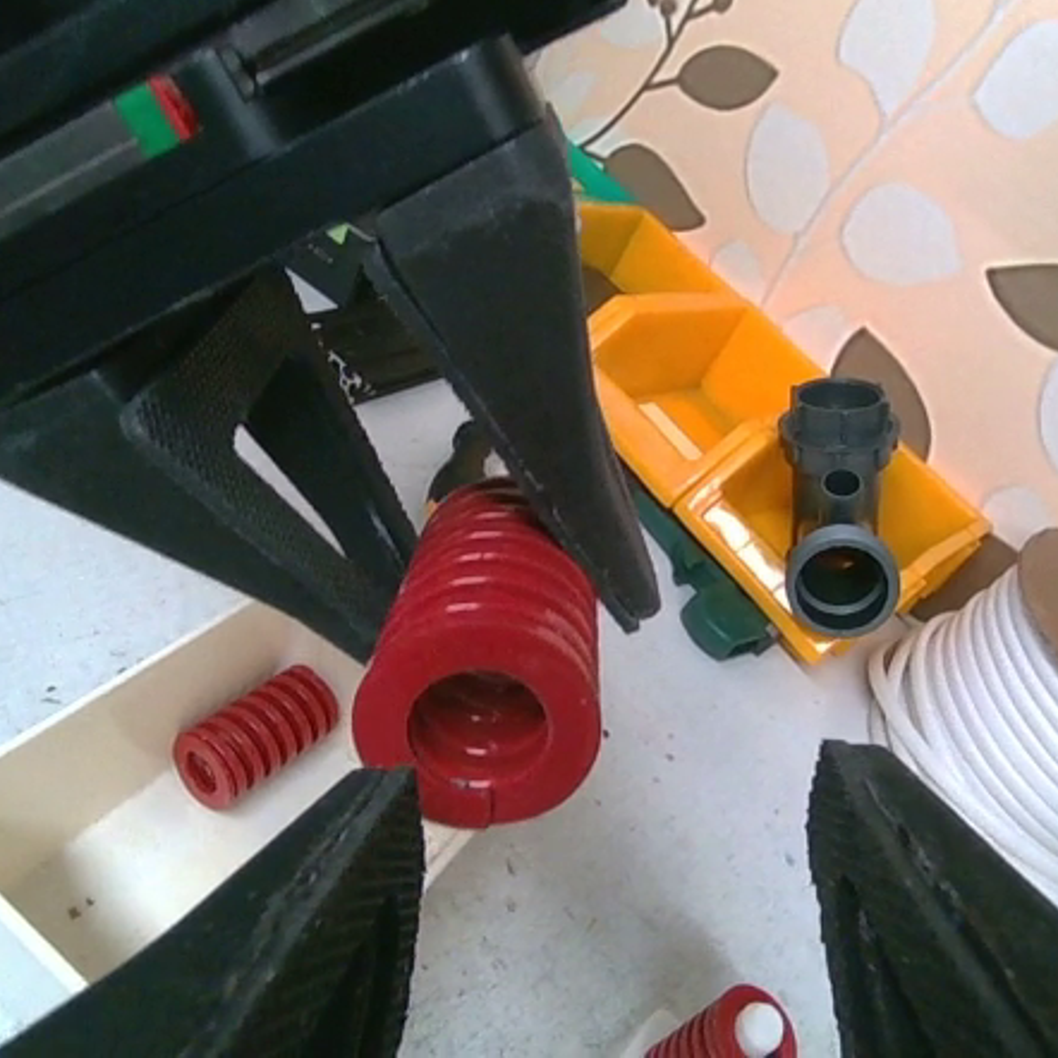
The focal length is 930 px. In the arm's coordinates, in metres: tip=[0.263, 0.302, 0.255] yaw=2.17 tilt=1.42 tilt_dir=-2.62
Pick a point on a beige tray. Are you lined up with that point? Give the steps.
Beige tray: at (51, 870)
Going straight down, the gripper lands: below the image
Offset right in the image ≈ -0.074 m
Offset up in the image ≈ 0.099 m
Image right, in the arm's axes = (cos(yaw), sin(yaw)) = (cos(2.17), sin(2.17)) = (-0.564, 0.826)
Image up, in the arm's axes = (-sin(yaw), cos(yaw)) = (-0.826, -0.564)
Move = offset right · image right + offset up · image up = -0.074 · (-0.564, 0.826) + 0.099 · (-0.826, -0.564) = (-0.040, -0.117) m
New position = tip + move = (0.263, 0.302) + (-0.040, -0.117) = (0.223, 0.185) m
Length of the move = √((-0.040)² + (-0.117)²) = 0.124 m
Lined up (within 0.02 m)? 0.124 ≥ 0.02, so no
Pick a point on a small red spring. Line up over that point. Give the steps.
Small red spring: at (254, 736)
Going straight down, the gripper lands: below the image
Offset right in the image ≈ -0.030 m
Offset up in the image ≈ 0.149 m
Image right, in the arm's axes = (cos(yaw), sin(yaw)) = (cos(2.17), sin(2.17)) = (-0.564, 0.826)
Image up, in the arm's axes = (-sin(yaw), cos(yaw)) = (-0.826, -0.564)
Move = offset right · image right + offset up · image up = -0.030 · (-0.564, 0.826) + 0.149 · (-0.826, -0.564) = (-0.106, -0.109) m
New position = tip + move = (0.263, 0.302) + (-0.106, -0.109) = (0.157, 0.193) m
Length of the move = √((-0.106)² + (-0.109)²) = 0.152 m
Lined up already (within 0.02 m)? 0.152 ≥ 0.02, so no
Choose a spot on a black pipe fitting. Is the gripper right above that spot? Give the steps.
Black pipe fitting: at (841, 537)
Going straight down, the gripper lands: below the image
Offset right in the image ≈ 0.199 m
Offset up in the image ≈ 0.300 m
Image right, in the arm's axes = (cos(yaw), sin(yaw)) = (cos(2.17), sin(2.17)) = (-0.564, 0.826)
Image up, in the arm's axes = (-sin(yaw), cos(yaw)) = (-0.826, -0.564)
Move = offset right · image right + offset up · image up = 0.199 · (-0.564, 0.826) + 0.300 · (-0.826, -0.564) = (-0.360, -0.005) m
New position = tip + move = (0.263, 0.302) + (-0.360, -0.005) = (-0.097, 0.297) m
Length of the move = √((-0.360)² + (-0.005)²) = 0.360 m
Lined up (within 0.02 m)? 0.360 ≥ 0.02, so no
